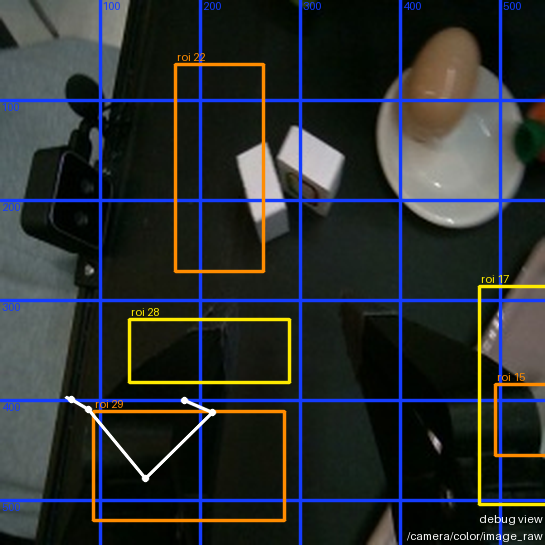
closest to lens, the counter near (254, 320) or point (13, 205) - The counter near (254, 320).
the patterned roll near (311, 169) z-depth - 10.6 inches.
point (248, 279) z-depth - 11.5 inches.
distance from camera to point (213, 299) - 11.5 inches.
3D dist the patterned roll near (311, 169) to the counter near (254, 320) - 4.1 inches.
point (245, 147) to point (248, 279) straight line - 3.9 inches.
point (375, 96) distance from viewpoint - 12.5 inches.
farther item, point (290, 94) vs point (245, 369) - Point (290, 94).
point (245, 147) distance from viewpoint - 12.6 inches.
